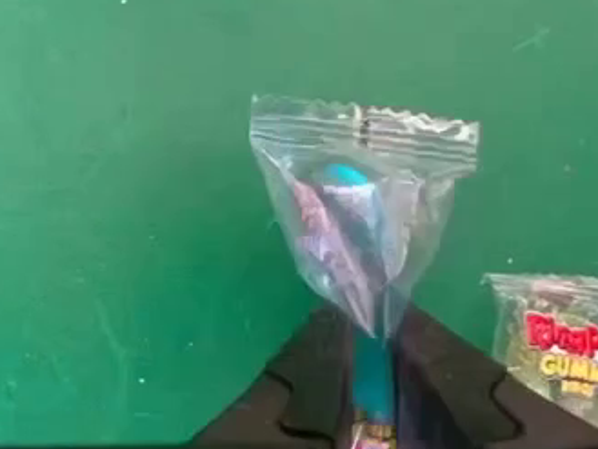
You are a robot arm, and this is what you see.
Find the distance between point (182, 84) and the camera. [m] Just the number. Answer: 0.110
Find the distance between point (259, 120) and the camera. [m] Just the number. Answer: 0.109
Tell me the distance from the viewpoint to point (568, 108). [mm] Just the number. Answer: 127
